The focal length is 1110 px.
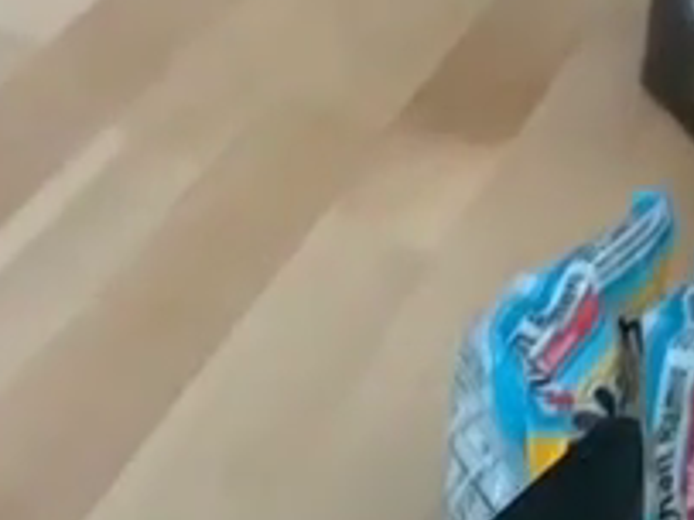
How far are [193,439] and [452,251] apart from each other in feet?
0.393

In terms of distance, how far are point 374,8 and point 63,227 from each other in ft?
0.571

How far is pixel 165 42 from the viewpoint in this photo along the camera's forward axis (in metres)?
0.501

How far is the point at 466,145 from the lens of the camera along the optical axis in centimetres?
46.8

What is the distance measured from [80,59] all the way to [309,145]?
102 millimetres

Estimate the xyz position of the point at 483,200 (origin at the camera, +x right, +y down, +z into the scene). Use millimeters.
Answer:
(56, -24, 449)

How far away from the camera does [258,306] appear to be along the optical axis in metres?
0.416

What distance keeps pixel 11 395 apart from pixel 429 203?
0.163 meters

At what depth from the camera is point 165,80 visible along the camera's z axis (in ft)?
1.594

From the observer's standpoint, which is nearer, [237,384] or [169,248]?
[237,384]

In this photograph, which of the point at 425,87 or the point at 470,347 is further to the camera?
the point at 425,87

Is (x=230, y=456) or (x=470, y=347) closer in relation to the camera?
(x=470, y=347)

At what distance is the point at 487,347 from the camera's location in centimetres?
25.7

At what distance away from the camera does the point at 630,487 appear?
0.086m

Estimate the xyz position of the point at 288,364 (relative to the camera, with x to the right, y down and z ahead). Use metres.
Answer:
(-0.018, 0.036, 0.401)

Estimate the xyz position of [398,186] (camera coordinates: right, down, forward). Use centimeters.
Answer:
(2.2, -2.9, 45.2)

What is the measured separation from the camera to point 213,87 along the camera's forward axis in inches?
19.05

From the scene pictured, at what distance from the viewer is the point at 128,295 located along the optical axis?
418 mm

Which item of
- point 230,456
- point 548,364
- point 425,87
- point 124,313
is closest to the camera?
point 548,364

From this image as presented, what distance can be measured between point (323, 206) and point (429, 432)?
10.7cm

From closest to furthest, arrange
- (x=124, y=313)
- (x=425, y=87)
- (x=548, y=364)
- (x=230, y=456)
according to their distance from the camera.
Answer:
(x=548, y=364) < (x=230, y=456) < (x=124, y=313) < (x=425, y=87)

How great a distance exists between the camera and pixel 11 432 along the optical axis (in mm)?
385

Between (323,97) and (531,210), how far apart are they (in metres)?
0.103
